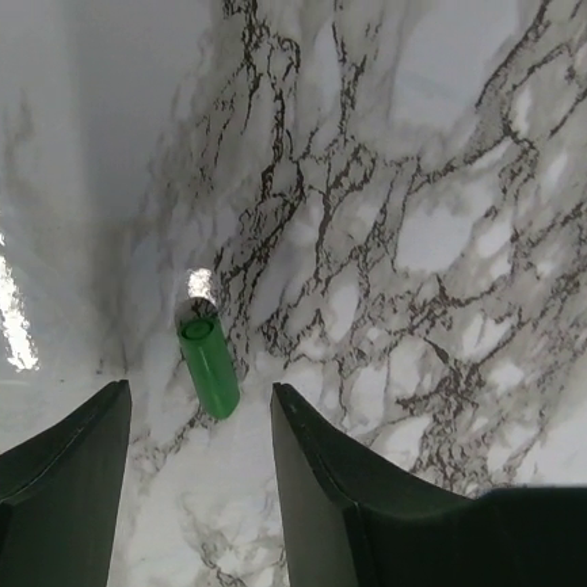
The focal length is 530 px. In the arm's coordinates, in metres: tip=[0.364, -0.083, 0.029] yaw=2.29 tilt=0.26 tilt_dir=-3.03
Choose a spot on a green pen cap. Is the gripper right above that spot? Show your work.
Green pen cap: pixel (201, 338)
Spot straight below the gripper: (196, 385)
Offset right in the picture ≈ 0.002 m
Offset up in the picture ≈ 0.016 m
Picture right, in the arm's axes = (cos(yaw), sin(yaw)) = (cos(2.29), sin(2.29)) = (-0.659, 0.752)
Picture up, in the arm's axes = (-sin(yaw), cos(yaw)) = (-0.752, -0.659)
Move = offset right × picture right + offset up × picture up = 0.002 × (-0.659, 0.752) + 0.016 × (-0.752, -0.659) = (-0.013, -0.009) m
Goal = tip + move = (0.364, -0.083) + (-0.013, -0.009) = (0.351, -0.092) m
Length of the move = √((-0.013)² + (-0.009)²) = 0.016 m
Lined up (within 0.02 m)? 0.016 < 0.02, so yes
